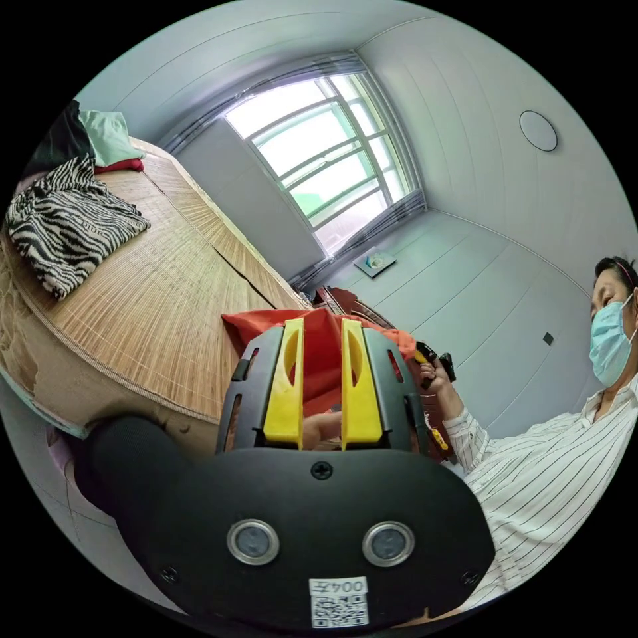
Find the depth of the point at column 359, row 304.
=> 7.7 ft
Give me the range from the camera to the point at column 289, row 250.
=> 8.3 ft
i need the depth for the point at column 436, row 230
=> 7.9 ft
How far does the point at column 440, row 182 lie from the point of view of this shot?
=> 6.9 ft
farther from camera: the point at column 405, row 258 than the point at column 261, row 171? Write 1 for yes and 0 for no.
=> 1
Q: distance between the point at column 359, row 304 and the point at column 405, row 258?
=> 3.3 ft
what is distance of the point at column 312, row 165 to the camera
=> 6.6 ft
